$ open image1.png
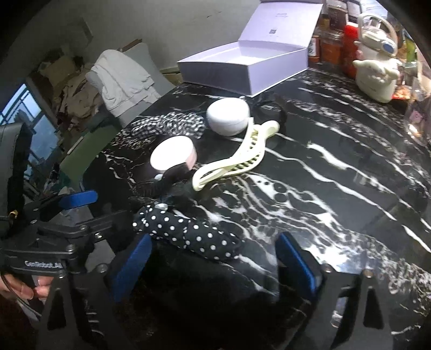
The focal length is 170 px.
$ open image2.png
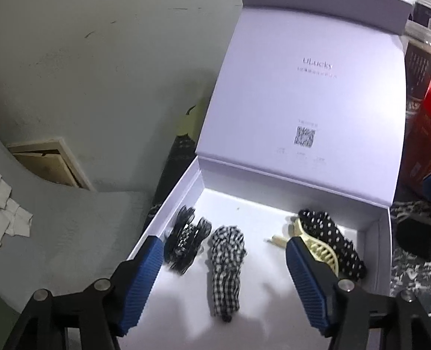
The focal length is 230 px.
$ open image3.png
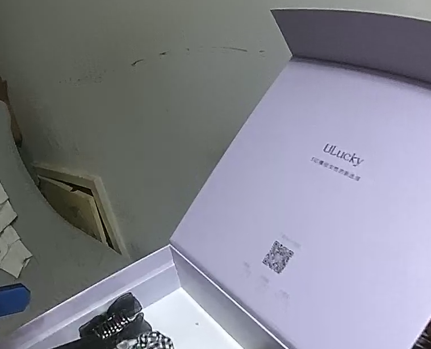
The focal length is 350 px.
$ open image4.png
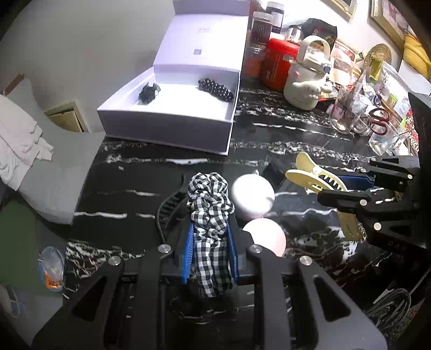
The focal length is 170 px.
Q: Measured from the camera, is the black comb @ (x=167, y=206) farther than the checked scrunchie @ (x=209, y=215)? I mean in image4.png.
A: Yes.
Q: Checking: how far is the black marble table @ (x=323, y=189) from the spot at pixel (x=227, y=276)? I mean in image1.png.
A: The estimated distance from the spot at pixel (x=227, y=276) to the black marble table @ (x=323, y=189) is 11.5 cm.
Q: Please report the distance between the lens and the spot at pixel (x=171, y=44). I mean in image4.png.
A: The spot at pixel (x=171, y=44) appears at a camera distance of 33.7 cm.
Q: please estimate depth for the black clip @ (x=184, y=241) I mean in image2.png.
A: Along the camera's viewing axis, the black clip @ (x=184, y=241) is 21.6 cm out.
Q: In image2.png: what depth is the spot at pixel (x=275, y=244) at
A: From the lens, the spot at pixel (x=275, y=244) is about 23.5 cm away.
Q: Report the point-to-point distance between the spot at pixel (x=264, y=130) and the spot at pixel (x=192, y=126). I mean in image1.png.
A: The real-world distance between the spot at pixel (x=264, y=130) and the spot at pixel (x=192, y=126) is approximately 8.5 cm.
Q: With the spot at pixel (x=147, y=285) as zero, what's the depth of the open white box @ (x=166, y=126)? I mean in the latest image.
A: The front-to-back separation from the spot at pixel (x=147, y=285) back to the open white box @ (x=166, y=126) is 17.0 cm.
